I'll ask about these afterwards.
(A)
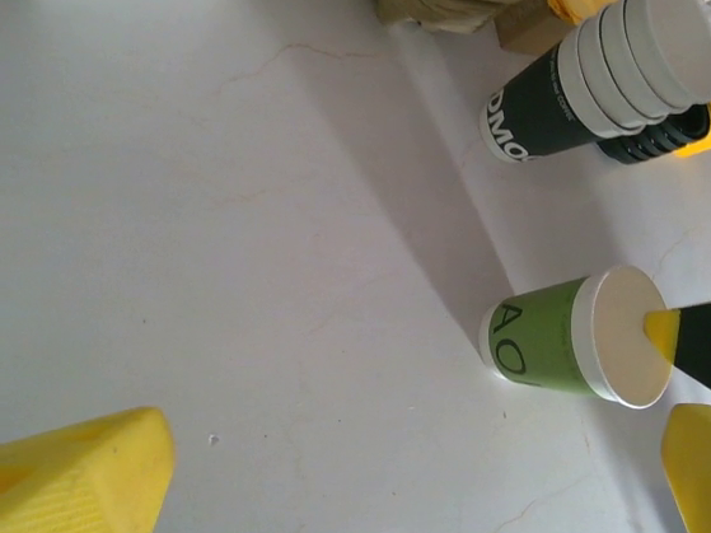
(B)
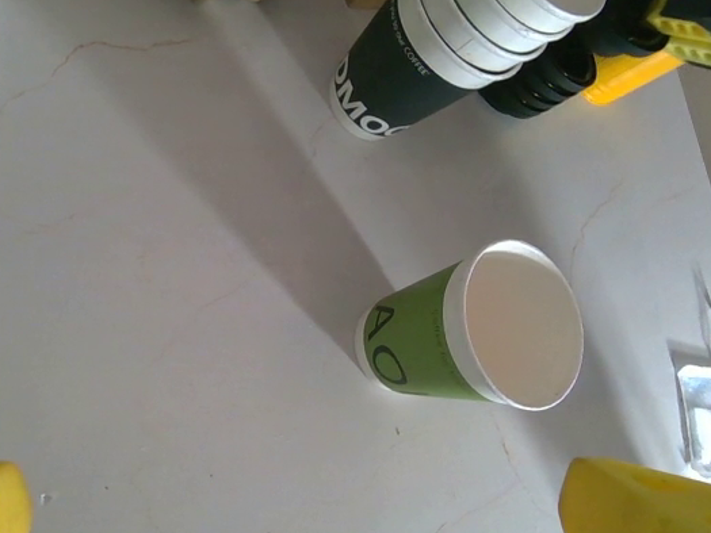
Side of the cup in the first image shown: right.
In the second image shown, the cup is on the right.
